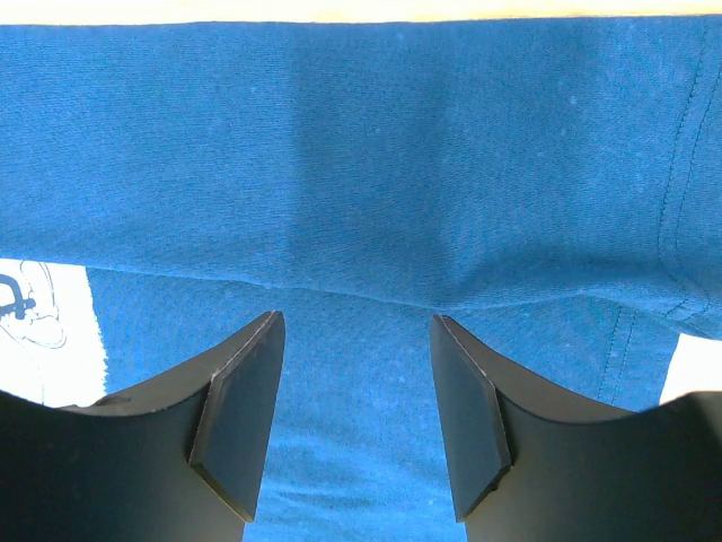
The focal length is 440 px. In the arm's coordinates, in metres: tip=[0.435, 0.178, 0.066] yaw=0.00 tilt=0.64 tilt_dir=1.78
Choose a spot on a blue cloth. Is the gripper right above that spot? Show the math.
Blue cloth: at (512, 177)
Going straight down, the gripper lands at: (371, 288)
Offset right in the picture ≈ 0.054 m
Offset up in the picture ≈ 0.047 m
Picture right, in the arm's axes = (cos(yaw), sin(yaw)) = (cos(0.00), sin(0.00)) = (1.000, 0.000)
Picture up, in the arm's axes = (-sin(yaw), cos(yaw)) = (0.000, 1.000)
Move = offset right × picture right + offset up × picture up = 0.054 × (1.000, 0.000) + 0.047 × (0.000, 1.000) = (0.054, 0.047) m
Goal = tip + move = (0.435, 0.178) + (0.054, 0.047) = (0.489, 0.225) m
Distance to move = √(0.054² + 0.047²) = 0.072 m
Lined up (within 0.02 m)? 0.072 ≥ 0.02, so no
